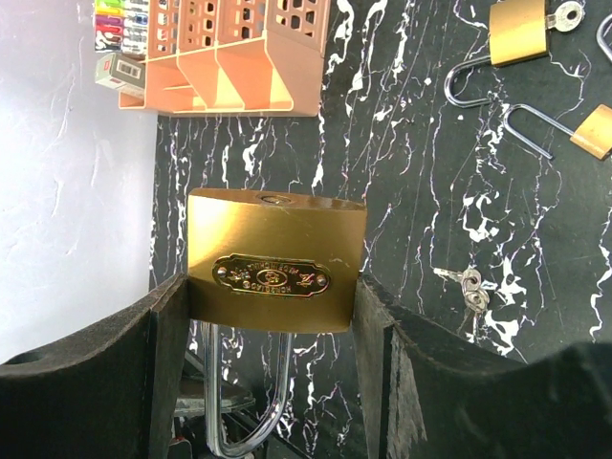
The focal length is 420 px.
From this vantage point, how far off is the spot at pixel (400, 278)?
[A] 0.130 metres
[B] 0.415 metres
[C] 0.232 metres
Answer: B
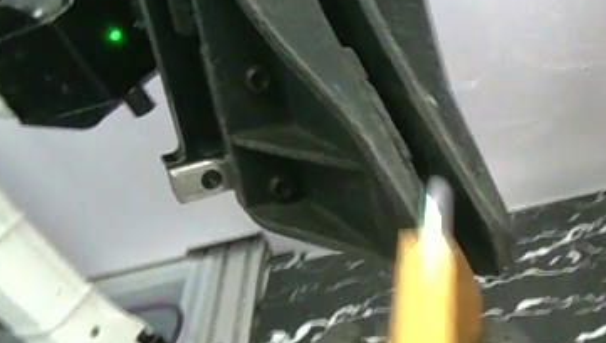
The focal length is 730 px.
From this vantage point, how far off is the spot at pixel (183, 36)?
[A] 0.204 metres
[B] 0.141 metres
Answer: A
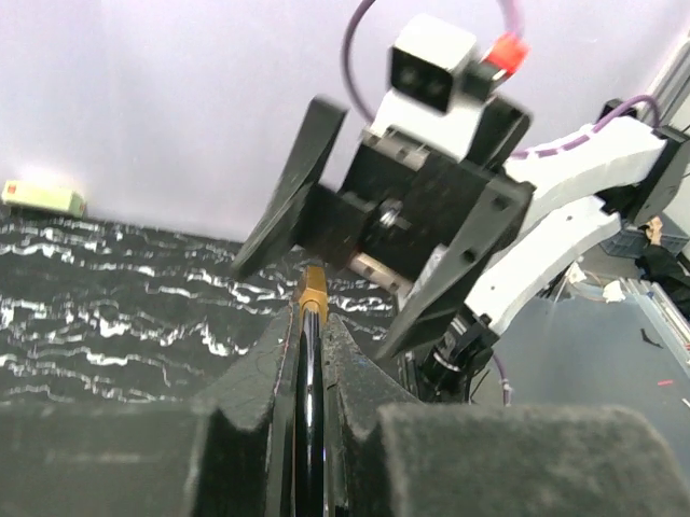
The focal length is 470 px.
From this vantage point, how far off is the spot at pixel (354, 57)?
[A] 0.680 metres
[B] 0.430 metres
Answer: A
